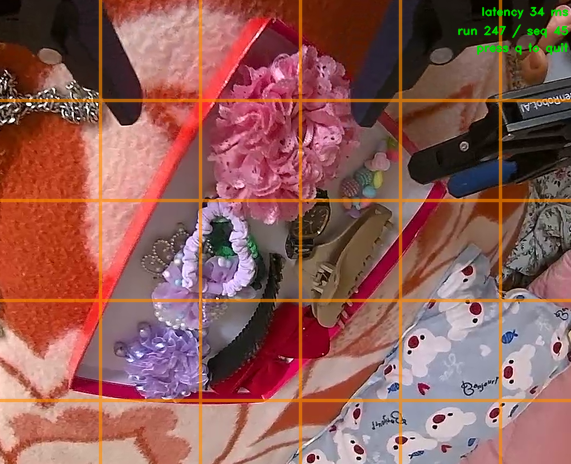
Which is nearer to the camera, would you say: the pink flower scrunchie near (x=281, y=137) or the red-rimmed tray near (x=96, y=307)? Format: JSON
{"result": "pink flower scrunchie"}
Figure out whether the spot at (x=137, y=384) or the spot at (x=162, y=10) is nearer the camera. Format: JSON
{"result": "spot at (x=162, y=10)"}
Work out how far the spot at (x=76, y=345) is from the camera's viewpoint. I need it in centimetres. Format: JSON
{"result_cm": 20.0}
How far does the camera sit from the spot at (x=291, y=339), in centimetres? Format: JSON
{"result_cm": 28.3}
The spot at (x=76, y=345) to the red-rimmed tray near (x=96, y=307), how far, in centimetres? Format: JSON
{"result_cm": 5.5}
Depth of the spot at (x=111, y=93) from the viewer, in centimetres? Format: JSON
{"result_cm": 7.8}
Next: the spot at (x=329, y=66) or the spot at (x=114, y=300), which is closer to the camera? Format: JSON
{"result": "spot at (x=329, y=66)"}
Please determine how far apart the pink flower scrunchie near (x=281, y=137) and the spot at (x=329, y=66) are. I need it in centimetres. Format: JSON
{"result_cm": 4.2}
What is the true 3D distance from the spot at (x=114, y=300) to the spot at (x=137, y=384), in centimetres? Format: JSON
{"result_cm": 8.0}
